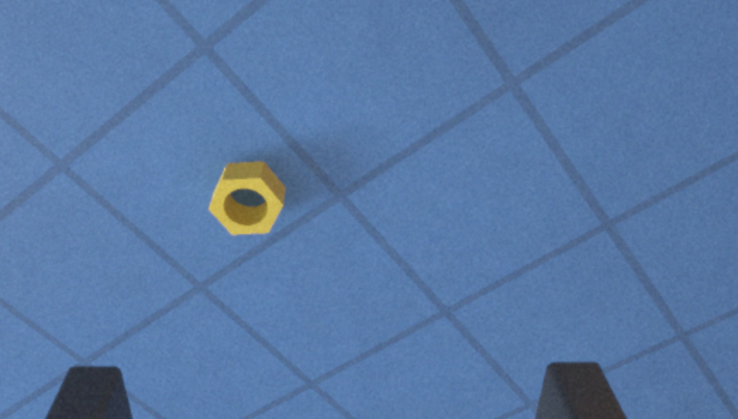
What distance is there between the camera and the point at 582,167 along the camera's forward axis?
157 millimetres

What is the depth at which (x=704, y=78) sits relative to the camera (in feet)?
0.475

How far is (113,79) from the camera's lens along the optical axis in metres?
0.138

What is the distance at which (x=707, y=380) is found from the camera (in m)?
0.202

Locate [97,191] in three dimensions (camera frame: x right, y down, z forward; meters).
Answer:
(-0.070, -0.005, 0.154)

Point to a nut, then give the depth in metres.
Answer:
(242,213), 0.155 metres

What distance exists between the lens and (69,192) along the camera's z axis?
0.154 metres

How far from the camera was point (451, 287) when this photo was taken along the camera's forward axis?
0.177 metres

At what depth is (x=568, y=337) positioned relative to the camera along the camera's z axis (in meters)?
0.189

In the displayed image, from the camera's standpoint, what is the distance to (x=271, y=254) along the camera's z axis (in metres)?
0.168
